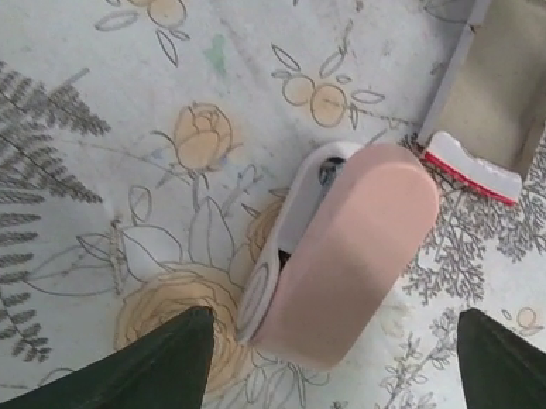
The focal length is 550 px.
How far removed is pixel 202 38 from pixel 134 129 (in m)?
0.032

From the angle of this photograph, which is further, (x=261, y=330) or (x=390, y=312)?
(x=390, y=312)

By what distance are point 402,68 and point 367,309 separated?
0.082 m

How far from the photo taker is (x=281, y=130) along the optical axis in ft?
0.544

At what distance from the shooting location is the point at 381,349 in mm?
172

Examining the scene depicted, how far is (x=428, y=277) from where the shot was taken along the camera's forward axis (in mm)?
175

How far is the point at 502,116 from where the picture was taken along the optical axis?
0.179 meters

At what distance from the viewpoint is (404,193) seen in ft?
0.391

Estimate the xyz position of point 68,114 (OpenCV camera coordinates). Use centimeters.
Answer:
(-5.3, -2.3, 15.5)

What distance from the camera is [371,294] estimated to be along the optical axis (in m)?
0.129

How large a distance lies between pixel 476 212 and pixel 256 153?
3.00 inches

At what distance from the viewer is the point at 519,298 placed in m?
0.182

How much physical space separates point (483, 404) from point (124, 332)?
0.098 metres

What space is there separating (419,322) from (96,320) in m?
0.099

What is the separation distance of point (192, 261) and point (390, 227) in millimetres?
64

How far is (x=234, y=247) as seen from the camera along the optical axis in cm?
16.3

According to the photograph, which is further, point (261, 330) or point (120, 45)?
point (120, 45)

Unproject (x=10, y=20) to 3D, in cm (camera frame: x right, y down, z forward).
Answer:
(-6.6, -4.6, 15.3)

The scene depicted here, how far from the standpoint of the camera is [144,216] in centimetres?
15.9

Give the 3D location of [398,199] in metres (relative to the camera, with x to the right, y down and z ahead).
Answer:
(0.028, -0.001, 0.120)

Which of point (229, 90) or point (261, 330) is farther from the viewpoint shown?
point (229, 90)
